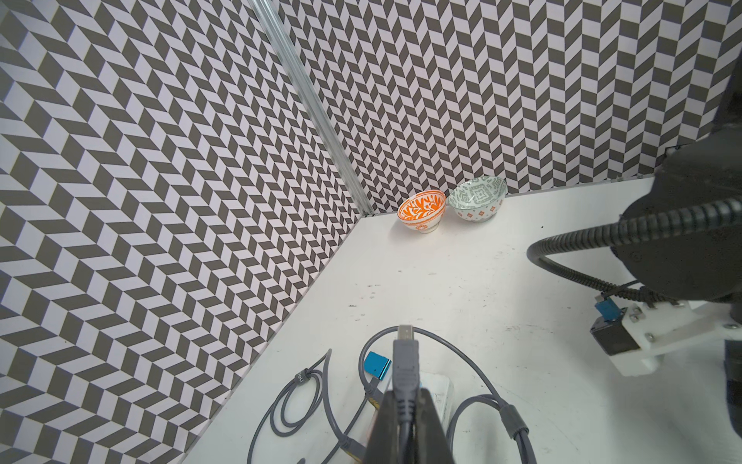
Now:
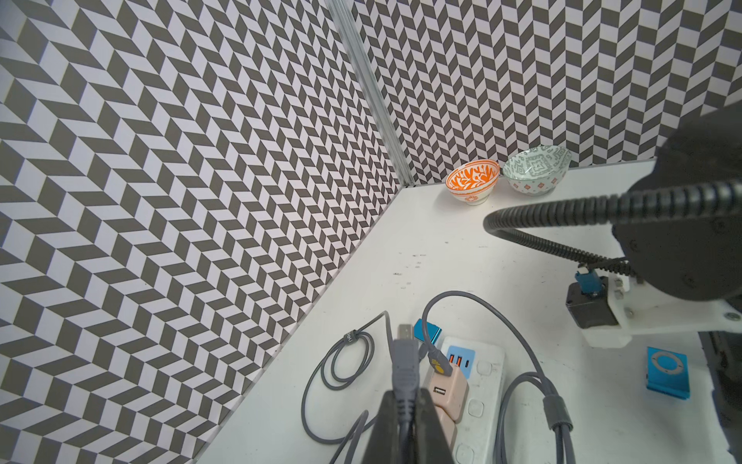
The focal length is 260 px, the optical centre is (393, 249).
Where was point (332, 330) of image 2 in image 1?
[283, 371]
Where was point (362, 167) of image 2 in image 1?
[318, 200]
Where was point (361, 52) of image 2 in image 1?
[313, 93]
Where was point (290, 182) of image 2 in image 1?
[239, 220]
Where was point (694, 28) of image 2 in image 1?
[591, 76]
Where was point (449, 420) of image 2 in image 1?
hidden
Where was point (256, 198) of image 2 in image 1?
[201, 239]
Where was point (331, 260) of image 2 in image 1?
[287, 295]
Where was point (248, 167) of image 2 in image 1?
[191, 208]
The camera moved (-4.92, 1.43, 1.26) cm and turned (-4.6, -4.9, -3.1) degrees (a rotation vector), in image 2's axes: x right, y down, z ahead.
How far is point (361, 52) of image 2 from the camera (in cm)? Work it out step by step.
Match in image 1: (313, 93)
Lens distortion: small, but non-square pixels can throw off triangulation
Depth by eye ≈ 61.0 cm
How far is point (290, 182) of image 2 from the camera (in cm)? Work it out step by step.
Match in image 1: (239, 220)
Lens distortion: small
Corrected for the turn = (239, 220) rotated by (4.6, 4.9, 3.1) degrees = (268, 193)
Shift in x = 268 - 290 = -22 px
Pixels from centre = 268 - 393 = -125 px
Depth = (focal length × move right - pixels from centre × move ahead) / shift = (260 × (-4.92) - (-125) × 1.26) / (-22) = (-1279.2 - (-157.5)) / (-22) = -1121.7 / (-22) = 51.0 cm
